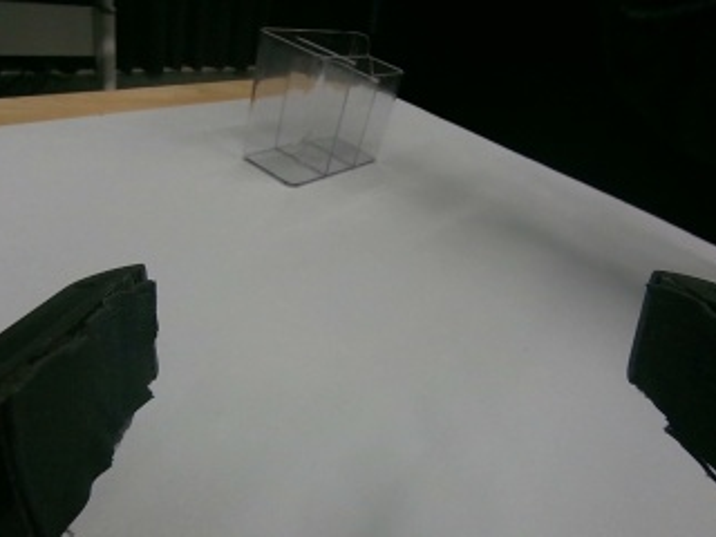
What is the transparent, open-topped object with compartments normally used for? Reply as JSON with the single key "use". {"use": "holding and organising small items such as pens"}
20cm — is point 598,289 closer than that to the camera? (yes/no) No.
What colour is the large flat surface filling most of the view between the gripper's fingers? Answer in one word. White
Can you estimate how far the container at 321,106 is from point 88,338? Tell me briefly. About 31.9cm, straight-line.
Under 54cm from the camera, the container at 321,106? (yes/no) Yes.
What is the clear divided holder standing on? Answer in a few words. A white tabletop surface
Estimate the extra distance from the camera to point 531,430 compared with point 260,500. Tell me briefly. About 6.6cm.
